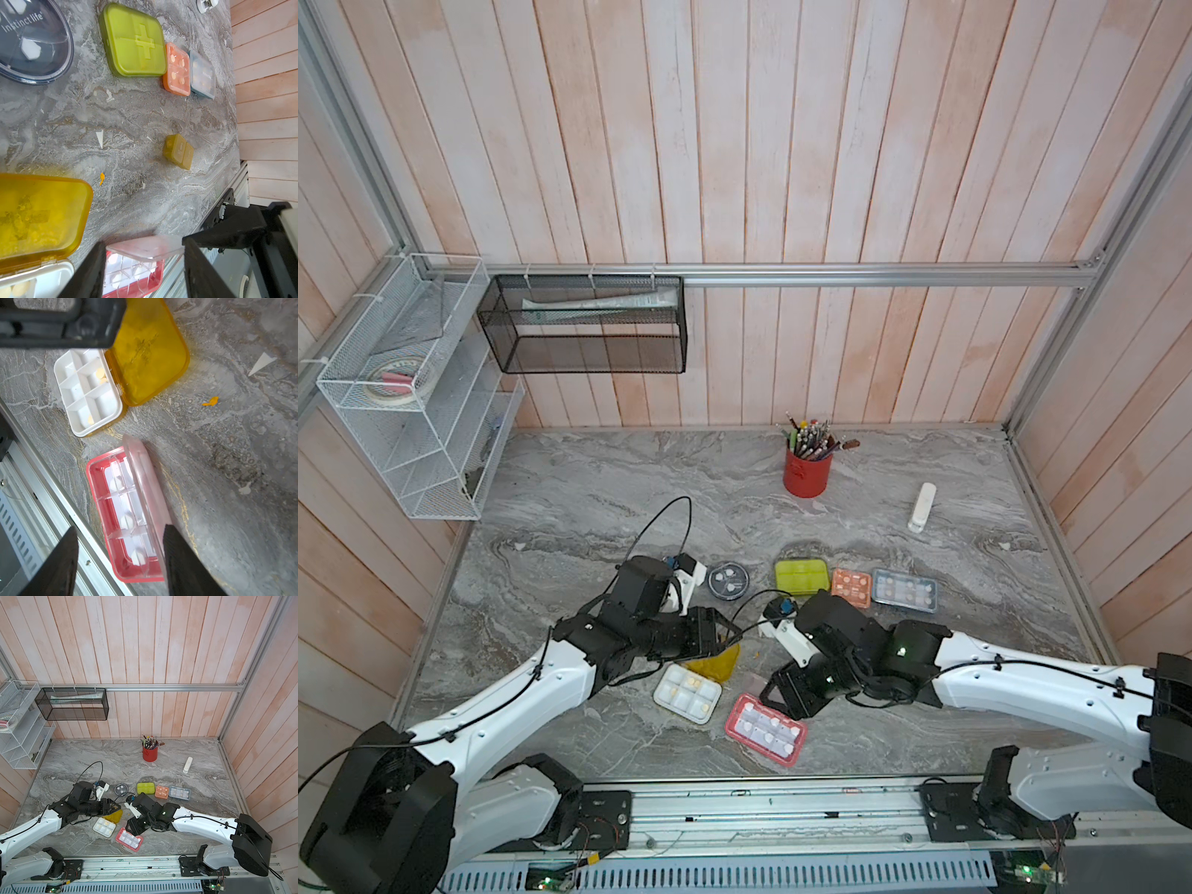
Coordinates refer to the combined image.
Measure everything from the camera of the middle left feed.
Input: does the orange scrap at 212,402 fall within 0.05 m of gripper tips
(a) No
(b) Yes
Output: a
